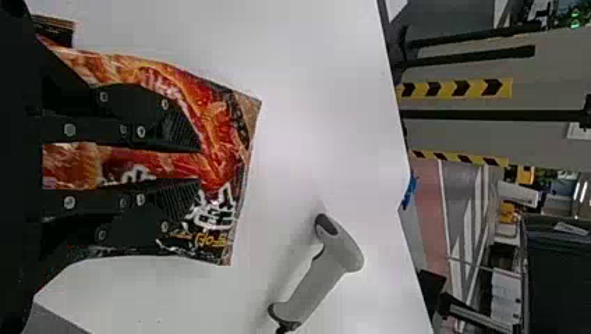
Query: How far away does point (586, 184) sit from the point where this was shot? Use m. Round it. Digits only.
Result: 11.25
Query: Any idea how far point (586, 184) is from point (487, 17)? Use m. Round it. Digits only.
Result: 10.38
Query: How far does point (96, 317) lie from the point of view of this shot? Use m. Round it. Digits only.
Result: 0.24
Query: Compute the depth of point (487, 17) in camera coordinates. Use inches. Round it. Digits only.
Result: 198
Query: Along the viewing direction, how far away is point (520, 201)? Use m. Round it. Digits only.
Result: 7.71
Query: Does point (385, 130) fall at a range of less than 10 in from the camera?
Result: no
